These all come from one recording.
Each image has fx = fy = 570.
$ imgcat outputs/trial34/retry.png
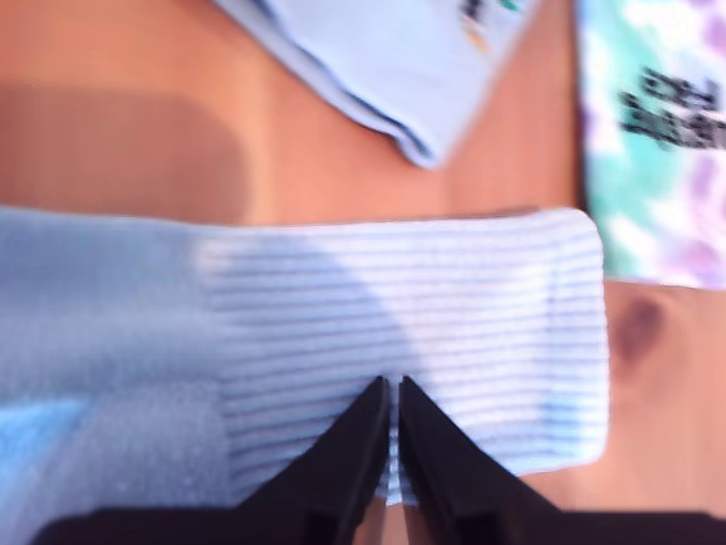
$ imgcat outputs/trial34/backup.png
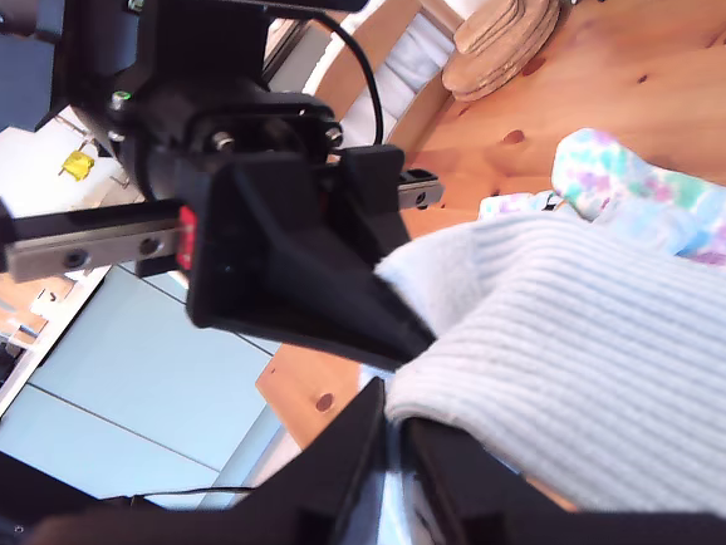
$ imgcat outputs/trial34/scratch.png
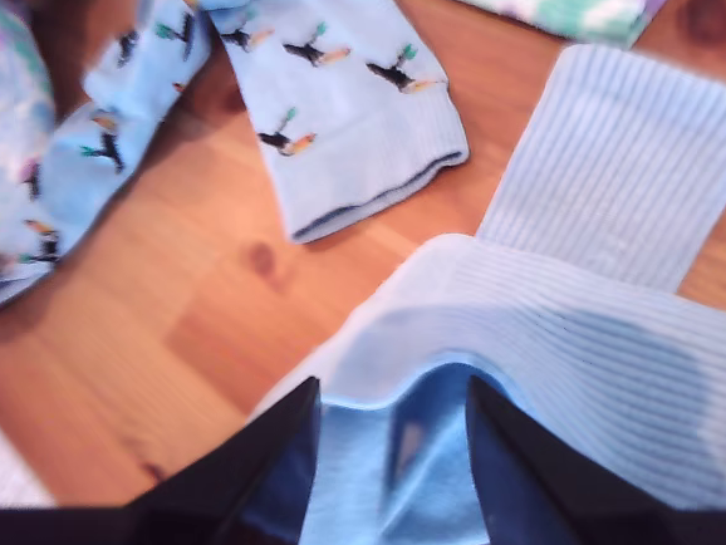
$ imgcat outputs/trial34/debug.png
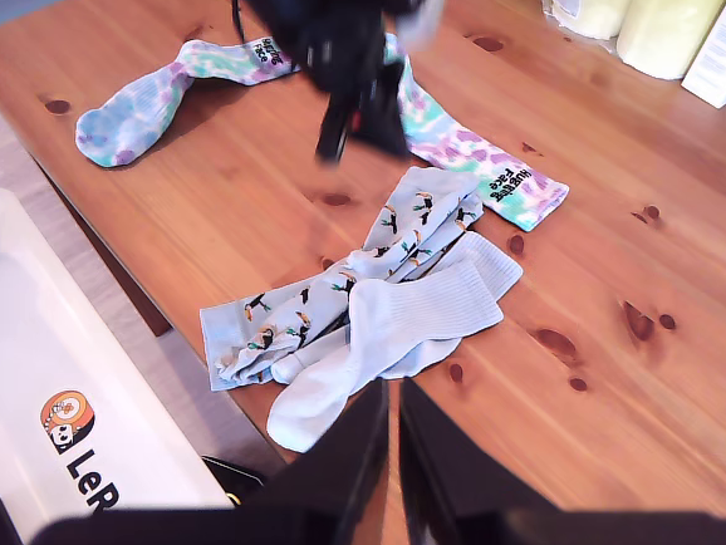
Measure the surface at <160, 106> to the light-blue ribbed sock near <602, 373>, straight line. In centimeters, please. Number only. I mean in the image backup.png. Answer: 16.7
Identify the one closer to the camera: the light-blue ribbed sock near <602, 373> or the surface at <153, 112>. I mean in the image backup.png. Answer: light-blue ribbed sock near <602, 373>
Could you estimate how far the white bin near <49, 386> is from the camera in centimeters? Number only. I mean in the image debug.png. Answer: 45.5
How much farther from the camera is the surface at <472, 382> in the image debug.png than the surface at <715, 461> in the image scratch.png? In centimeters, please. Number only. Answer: 32.5
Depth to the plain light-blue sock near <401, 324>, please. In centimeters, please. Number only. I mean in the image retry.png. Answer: 13.0
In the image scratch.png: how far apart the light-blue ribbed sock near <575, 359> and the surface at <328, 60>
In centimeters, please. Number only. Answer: 15.8
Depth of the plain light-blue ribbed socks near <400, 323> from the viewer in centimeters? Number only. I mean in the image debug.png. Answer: 47.6
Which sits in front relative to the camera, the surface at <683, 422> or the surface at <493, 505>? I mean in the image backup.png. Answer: surface at <493, 505>
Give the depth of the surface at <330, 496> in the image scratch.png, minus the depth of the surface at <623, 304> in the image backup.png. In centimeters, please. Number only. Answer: 3.1
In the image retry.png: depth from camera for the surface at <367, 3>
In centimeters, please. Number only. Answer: 12.9
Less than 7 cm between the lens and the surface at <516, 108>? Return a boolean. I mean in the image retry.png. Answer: false
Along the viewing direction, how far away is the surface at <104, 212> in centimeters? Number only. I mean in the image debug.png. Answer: 57.9
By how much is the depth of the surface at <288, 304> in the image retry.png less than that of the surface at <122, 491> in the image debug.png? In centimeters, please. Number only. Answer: 29.0
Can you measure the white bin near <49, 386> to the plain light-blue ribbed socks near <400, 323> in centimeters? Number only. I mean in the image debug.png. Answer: 28.0
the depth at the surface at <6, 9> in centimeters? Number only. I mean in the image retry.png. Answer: 10.7
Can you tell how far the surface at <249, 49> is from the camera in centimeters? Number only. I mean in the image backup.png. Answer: 22.4
